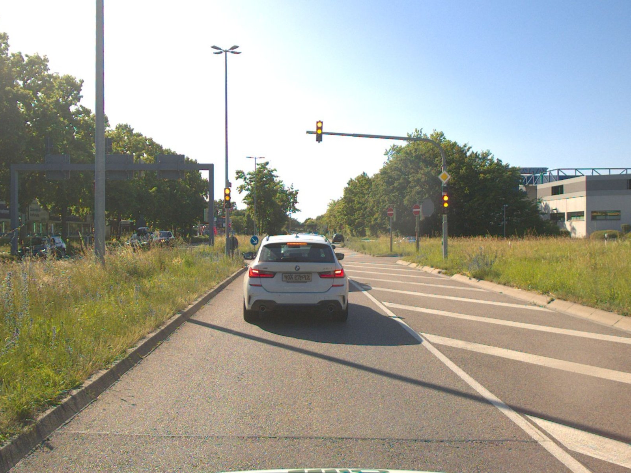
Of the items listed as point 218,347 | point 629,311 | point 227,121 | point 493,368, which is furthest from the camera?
point 227,121

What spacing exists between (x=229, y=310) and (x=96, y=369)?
6.10 meters

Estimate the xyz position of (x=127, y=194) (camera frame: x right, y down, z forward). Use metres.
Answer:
(-22.07, -4.72, 74.52)

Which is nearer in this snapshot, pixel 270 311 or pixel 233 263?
pixel 270 311

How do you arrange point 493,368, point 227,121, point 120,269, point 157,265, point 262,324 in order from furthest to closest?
point 227,121
point 157,265
point 120,269
point 262,324
point 493,368

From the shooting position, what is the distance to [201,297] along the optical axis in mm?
14004

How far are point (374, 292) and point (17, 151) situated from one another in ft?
120

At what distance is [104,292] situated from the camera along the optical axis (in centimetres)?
1179

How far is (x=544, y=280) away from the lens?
16752mm

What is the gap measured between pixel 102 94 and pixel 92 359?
9.69 m

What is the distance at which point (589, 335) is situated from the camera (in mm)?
10007

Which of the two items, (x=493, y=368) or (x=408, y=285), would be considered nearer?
(x=493, y=368)

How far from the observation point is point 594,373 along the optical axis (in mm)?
7313

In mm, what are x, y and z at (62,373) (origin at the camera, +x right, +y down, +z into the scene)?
(-2445, 1260, 6117)

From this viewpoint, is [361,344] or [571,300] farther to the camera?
[571,300]

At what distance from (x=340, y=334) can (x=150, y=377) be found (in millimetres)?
3624

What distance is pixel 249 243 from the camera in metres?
48.0

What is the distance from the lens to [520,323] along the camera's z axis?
1122 cm

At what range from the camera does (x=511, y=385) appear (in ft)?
21.6

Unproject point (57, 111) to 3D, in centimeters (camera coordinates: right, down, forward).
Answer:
(-2509, -1157, 6154)

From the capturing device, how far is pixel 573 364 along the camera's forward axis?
7.75 meters

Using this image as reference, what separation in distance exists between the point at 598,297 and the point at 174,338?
8.64 metres

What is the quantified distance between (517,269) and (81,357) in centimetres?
1427
